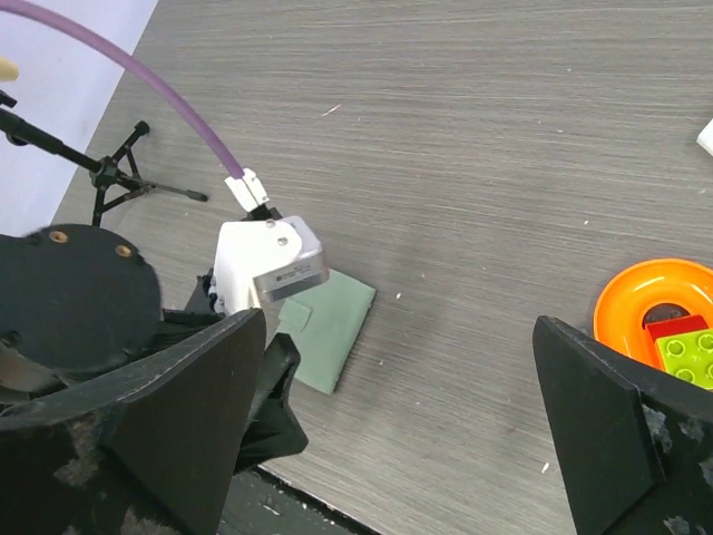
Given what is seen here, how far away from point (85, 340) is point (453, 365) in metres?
0.29

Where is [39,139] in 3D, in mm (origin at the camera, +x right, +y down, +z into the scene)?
(-334, -135, 542)

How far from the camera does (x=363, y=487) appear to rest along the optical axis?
404 mm

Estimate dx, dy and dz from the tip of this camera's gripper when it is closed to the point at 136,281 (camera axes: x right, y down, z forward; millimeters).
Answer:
(-97, -12, 47)

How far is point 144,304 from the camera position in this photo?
195 millimetres

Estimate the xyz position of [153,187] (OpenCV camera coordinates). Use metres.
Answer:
(-0.264, -0.104, 0.659)

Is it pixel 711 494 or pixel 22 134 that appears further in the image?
pixel 22 134

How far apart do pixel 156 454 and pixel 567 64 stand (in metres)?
0.46

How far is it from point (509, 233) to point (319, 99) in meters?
0.29

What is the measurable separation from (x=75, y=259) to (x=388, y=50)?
1.470 feet

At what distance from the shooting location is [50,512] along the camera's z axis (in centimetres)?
6.7

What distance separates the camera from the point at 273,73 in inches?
24.29

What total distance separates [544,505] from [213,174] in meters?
0.51

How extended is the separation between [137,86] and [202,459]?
775mm

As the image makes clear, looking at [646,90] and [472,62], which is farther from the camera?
[472,62]

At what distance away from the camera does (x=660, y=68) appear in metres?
0.38

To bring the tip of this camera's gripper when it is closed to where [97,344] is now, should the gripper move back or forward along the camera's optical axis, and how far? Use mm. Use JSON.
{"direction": "forward", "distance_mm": 30}

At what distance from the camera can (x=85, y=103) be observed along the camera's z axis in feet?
2.65

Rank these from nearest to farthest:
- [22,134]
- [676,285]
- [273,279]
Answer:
[273,279], [676,285], [22,134]

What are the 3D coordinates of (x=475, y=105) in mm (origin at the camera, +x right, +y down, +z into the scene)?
(116, -158, 461)

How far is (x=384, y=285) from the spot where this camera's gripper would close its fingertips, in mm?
302

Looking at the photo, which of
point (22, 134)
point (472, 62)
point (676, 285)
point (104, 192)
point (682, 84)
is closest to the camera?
point (676, 285)

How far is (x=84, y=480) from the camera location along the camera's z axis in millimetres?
72

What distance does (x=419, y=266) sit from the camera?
0.44 m

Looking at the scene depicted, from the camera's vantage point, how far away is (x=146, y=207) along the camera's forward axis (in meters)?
0.66

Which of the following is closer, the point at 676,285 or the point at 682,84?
the point at 676,285

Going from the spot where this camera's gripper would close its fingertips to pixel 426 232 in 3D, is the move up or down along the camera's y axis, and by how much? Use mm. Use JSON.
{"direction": "up", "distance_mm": 50}
